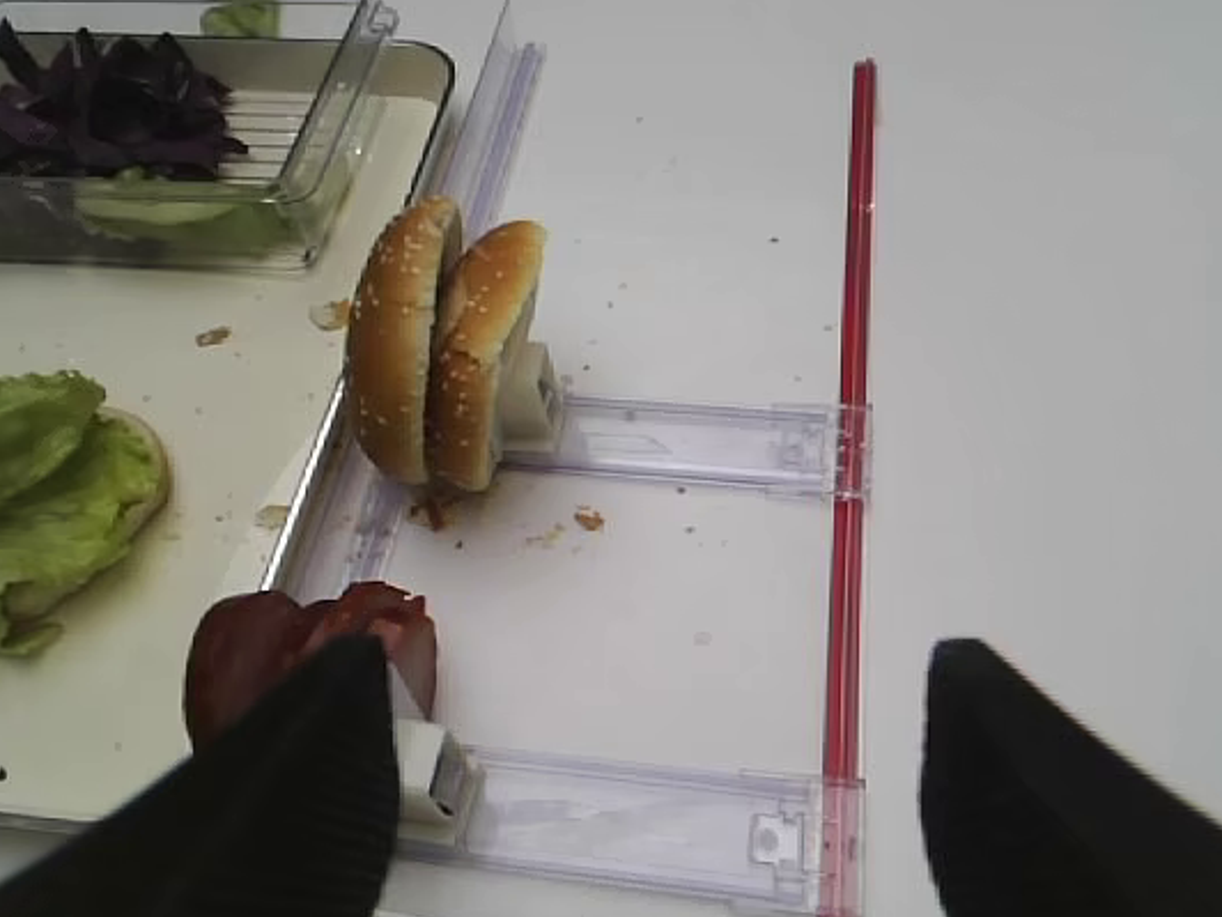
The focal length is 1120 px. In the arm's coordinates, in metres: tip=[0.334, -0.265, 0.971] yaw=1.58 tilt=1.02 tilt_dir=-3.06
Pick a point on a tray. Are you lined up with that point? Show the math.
Tray: pixel (81, 725)
Where the gripper would land if it went straight down: below the picture
Error right in the picture ≈ -0.204 m
Error up in the picture ≈ 0.089 m
Picture right, in the arm's axes = (cos(yaw), sin(yaw)) = (cos(1.58), sin(1.58)) = (-0.009, 1.000)
Picture up, in the arm's axes = (-sin(yaw), cos(yaw)) = (-1.000, -0.009)
Move = error right × picture right + error up × picture up = -0.204 × (-0.009, 1.000) + 0.089 × (-1.000, -0.009) = (-0.087, -0.205) m
New position = tip + move = (0.334, -0.265) + (-0.087, -0.205) = (0.247, -0.470) m
Distance to move = √((-0.087)² + (-0.205)²) = 0.223 m
Lined up (within 0.02 m)? 0.223 ≥ 0.02, so no
